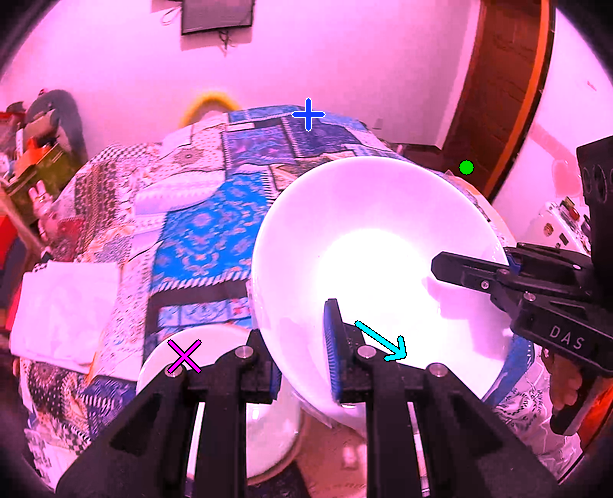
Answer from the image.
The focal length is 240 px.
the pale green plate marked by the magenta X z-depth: 18.1 cm
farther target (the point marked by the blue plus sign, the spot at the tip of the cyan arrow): The point marked by the blue plus sign
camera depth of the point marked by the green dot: 173.7 cm
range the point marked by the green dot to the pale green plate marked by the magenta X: 238.5 cm
